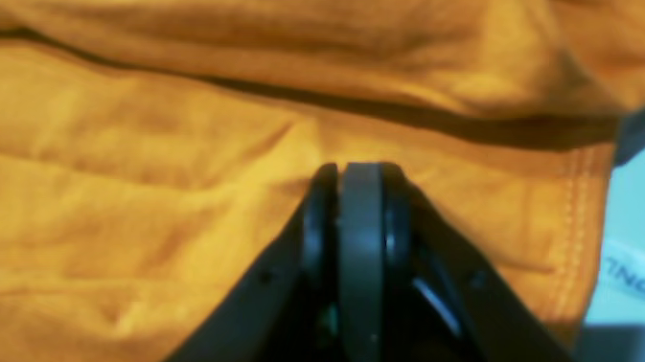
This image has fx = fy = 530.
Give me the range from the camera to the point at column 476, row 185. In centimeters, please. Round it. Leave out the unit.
11
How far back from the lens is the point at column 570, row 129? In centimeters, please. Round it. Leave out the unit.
11
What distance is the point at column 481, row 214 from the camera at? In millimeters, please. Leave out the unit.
111
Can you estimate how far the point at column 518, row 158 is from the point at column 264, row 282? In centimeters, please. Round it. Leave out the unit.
6
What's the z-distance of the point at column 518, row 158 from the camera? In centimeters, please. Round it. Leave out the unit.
11
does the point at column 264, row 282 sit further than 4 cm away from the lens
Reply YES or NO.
YES
